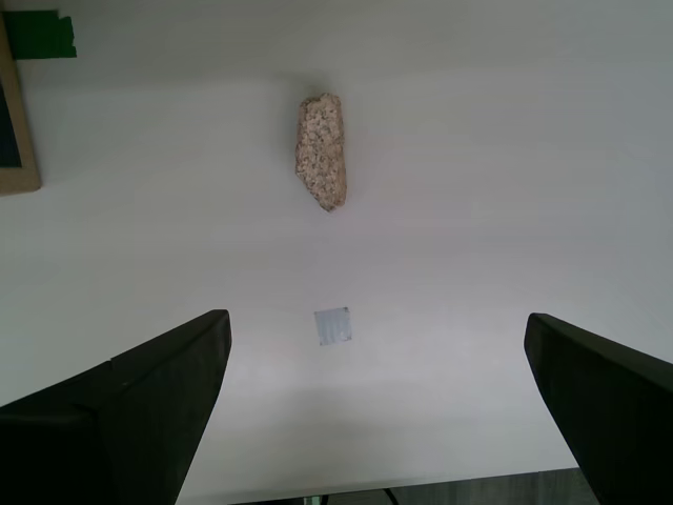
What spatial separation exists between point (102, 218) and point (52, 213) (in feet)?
0.10

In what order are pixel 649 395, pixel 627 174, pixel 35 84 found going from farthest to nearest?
pixel 627 174 > pixel 35 84 > pixel 649 395

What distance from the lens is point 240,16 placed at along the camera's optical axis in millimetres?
249

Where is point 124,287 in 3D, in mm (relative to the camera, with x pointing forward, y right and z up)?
(272, -150, -21)

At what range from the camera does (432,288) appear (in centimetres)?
29.2

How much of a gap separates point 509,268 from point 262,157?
0.19 metres

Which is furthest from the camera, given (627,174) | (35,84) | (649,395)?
(627,174)

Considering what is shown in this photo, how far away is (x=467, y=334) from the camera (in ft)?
0.99

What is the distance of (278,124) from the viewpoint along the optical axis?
26.3 centimetres

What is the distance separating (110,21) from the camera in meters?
0.24

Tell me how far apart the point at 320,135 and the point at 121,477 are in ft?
0.65

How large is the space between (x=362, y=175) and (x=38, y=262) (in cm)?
22.1

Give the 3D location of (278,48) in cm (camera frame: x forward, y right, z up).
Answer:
(25.5, -4.3, 13.1)

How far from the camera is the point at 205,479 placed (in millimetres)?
304

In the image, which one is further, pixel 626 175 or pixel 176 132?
pixel 626 175

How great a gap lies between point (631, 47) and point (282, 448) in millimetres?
375

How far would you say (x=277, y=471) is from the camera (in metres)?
0.31

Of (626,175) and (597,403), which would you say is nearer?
(597,403)

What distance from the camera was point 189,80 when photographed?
0.25 metres

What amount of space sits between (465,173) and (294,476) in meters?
0.26

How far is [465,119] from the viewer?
0.896ft

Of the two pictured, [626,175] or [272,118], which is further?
[626,175]

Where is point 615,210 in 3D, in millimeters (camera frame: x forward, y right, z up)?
(294, 195, 34)
